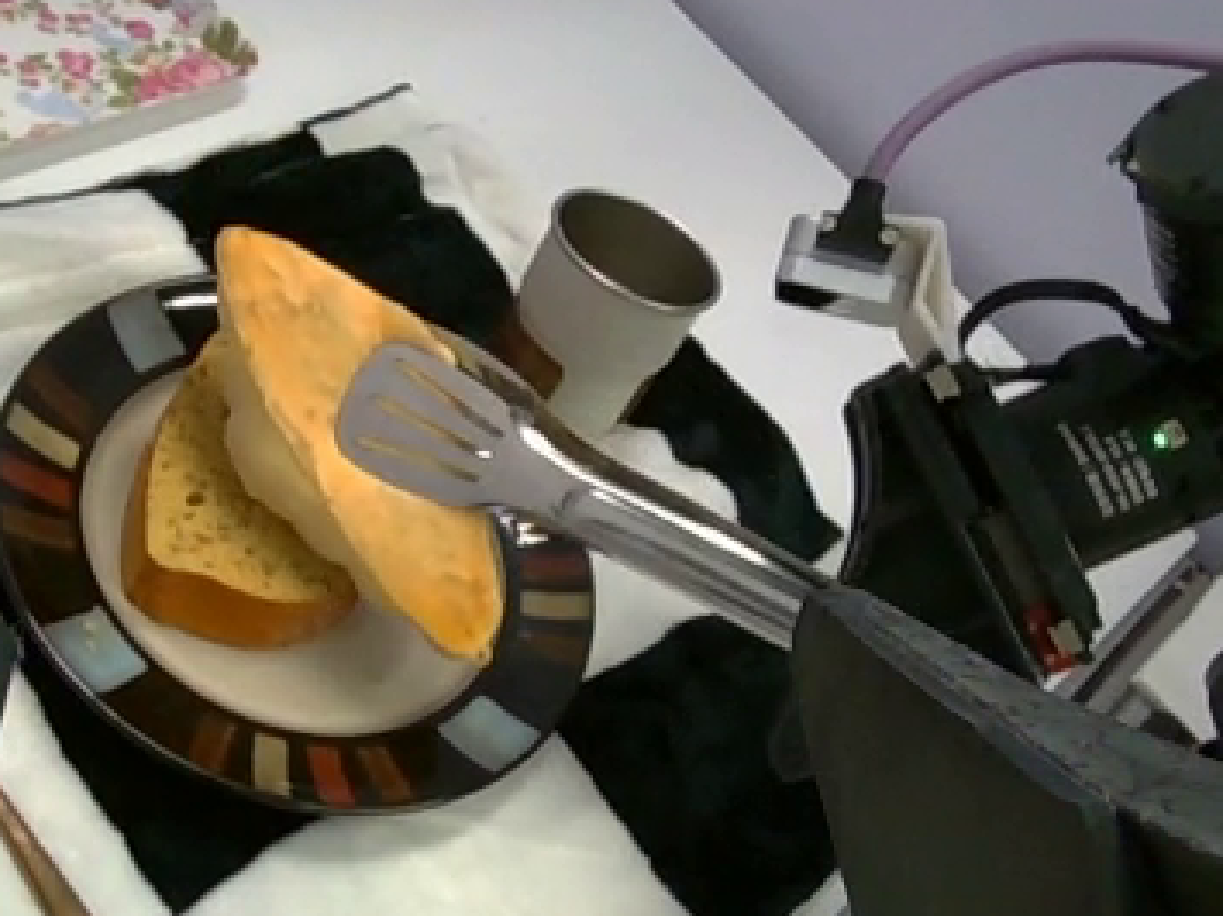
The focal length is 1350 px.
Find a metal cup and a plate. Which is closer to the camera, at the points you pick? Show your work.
Metal cup: pixel (618, 287), depth ≈ 52.6 cm
Plate: pixel (356, 717), depth ≈ 44.7 cm
Compare the depths: 44.7 < 52.6
Closer to the camera: plate
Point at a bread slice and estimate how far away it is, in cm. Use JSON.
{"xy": [218, 569], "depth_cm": 43.4}
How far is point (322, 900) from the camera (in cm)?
40.6
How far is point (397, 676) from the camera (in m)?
0.464
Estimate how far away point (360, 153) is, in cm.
63.9
